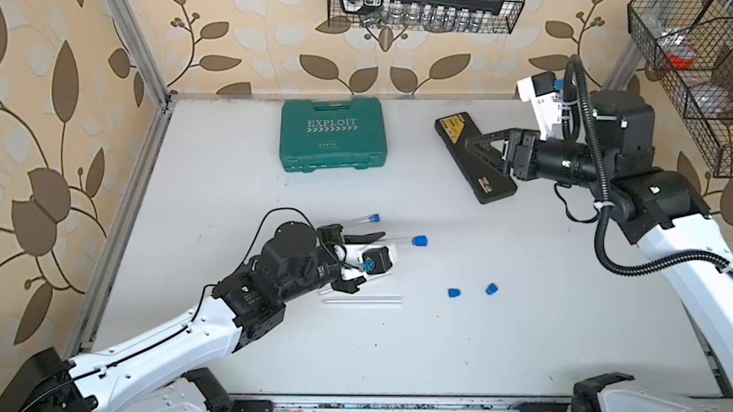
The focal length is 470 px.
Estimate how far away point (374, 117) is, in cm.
115.2
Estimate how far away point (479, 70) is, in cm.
119.8
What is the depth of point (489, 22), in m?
0.896
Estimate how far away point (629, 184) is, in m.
0.517
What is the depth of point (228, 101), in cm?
122.5
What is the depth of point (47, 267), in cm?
82.8
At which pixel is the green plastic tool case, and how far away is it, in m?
(317, 133), 1.089 m
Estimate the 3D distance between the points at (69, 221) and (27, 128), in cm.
20.6
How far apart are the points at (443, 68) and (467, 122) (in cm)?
15.5
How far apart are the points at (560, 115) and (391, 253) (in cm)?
29.3
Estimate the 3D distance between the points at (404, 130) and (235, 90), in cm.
46.6
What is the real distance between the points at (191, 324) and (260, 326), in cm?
8.8
